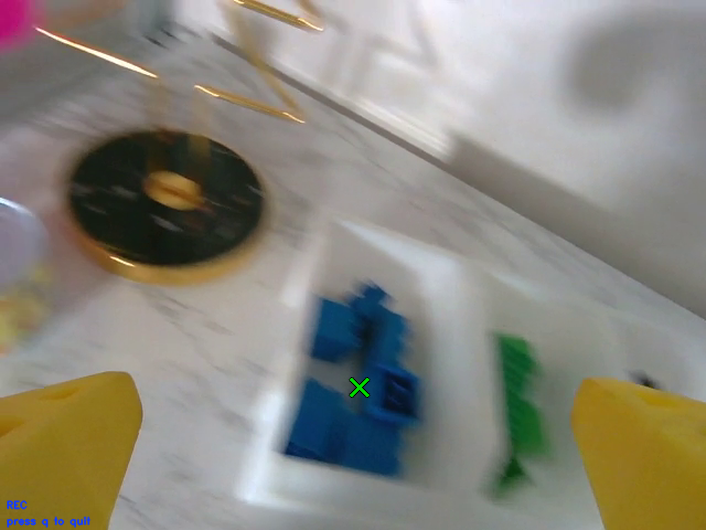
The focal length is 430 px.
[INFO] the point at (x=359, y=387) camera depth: 306 mm.
